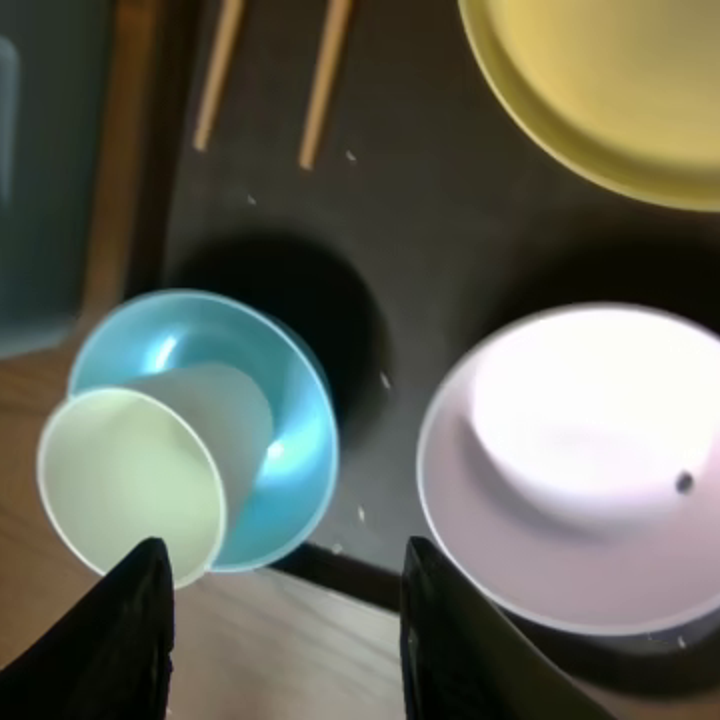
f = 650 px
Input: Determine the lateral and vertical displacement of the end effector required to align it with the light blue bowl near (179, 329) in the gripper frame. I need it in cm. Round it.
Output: Move the gripper 5 cm left and 4 cm down.
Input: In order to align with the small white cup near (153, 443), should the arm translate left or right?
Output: The small white cup near (153, 443)? left.
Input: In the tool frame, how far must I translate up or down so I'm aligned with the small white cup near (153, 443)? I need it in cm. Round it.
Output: The gripper's vertical error to the small white cup near (153, 443), expressed in its own frame, is 7 cm down.
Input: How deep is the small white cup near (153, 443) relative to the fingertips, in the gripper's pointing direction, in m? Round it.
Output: 0.15 m in the pointing direction.
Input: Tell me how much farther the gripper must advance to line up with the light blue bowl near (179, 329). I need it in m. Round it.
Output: About 0.20 m.
